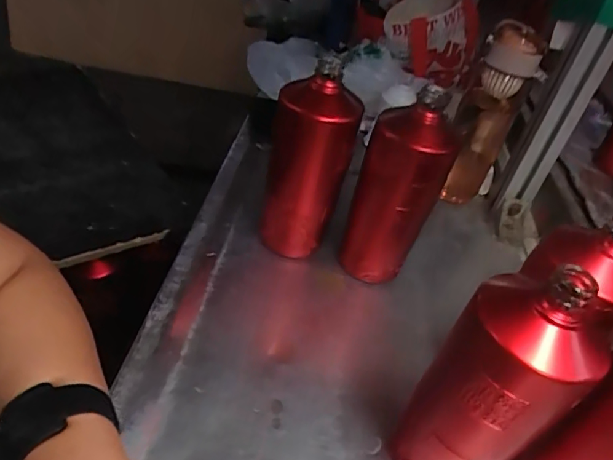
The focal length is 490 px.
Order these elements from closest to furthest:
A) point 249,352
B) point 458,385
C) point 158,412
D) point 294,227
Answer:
point 458,385 < point 158,412 < point 249,352 < point 294,227

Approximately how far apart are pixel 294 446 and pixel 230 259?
0.212 meters

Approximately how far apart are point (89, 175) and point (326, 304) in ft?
1.646

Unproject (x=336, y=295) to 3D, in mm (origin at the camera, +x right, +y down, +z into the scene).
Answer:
(33, 71, 535)

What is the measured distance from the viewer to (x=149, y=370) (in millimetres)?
411

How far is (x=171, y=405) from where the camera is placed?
397 millimetres

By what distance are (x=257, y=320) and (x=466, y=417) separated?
237mm

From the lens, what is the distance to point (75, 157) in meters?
0.844

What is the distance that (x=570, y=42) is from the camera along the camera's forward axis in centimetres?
64.1

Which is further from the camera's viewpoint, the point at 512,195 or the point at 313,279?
the point at 512,195

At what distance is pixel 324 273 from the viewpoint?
55.7 cm

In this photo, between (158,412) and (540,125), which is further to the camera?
(540,125)

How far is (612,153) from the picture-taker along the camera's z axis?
915 mm

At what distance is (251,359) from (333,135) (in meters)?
0.222

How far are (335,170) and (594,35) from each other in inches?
14.34

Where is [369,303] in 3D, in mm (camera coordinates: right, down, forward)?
(68, 80, 536)

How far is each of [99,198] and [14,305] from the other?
0.493m

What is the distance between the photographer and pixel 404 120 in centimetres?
47.5

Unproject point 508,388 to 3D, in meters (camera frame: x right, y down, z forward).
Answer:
(0.118, 0.092, 0.286)

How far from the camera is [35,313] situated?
0.312 metres

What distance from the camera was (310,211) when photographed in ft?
1.659

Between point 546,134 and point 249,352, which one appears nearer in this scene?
point 249,352

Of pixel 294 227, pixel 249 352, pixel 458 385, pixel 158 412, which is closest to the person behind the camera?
pixel 458 385
